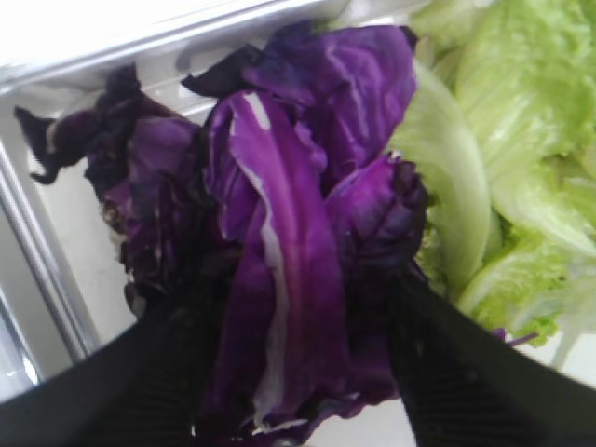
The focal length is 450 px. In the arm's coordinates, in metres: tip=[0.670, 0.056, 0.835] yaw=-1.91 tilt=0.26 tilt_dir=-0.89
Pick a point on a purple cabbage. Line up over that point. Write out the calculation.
Purple cabbage: at (298, 186)
Where the gripper would land: (300, 302)
Gap right in the image ≈ 0.000 m
Gap up in the image ≈ 0.032 m
Image right, in the arm's axes = (cos(yaw), sin(yaw)) = (cos(-1.91), sin(-1.91)) = (-0.333, -0.943)
Image up, in the arm's axes = (-sin(yaw), cos(yaw)) = (0.943, -0.333)
Move = gap right · image right + gap up · image up = 0.000 · (-0.333, -0.943) + 0.032 · (0.943, -0.333) = (0.030, -0.011) m
Goal = tip + move = (0.670, 0.056) + (0.030, -0.011) = (0.700, 0.045) m
Distance to move = √(0.030² + (-0.011)²) = 0.032 m
Lined up before moving (within 0.02 m)? 0.032 ≥ 0.02, so no
